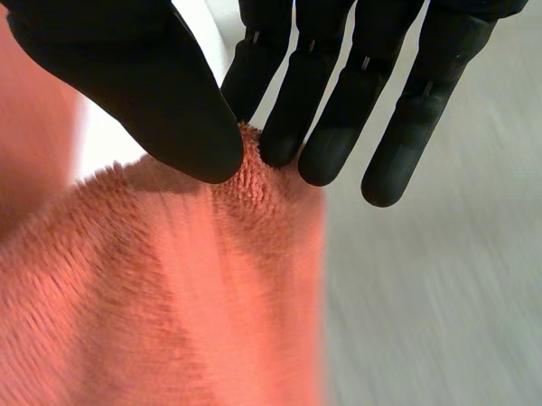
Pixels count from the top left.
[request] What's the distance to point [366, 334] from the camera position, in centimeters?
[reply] 56 centimeters from the camera.
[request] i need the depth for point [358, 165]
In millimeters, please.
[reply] I'd estimate 659 millimeters.
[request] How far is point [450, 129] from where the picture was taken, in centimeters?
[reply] 63 centimeters or so.
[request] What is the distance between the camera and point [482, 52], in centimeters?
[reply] The camera is 67 centimeters from point [482, 52].
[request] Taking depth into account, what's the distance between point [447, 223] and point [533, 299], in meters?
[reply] approx 0.16 meters
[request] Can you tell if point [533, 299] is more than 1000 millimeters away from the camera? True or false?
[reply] False
